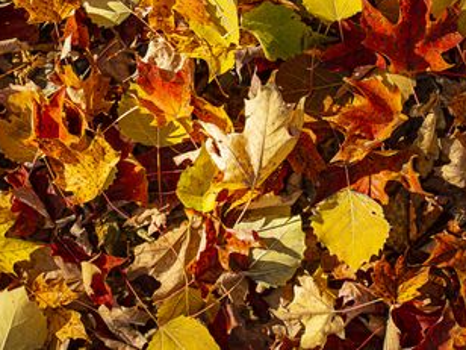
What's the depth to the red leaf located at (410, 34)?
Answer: 104.4 cm.
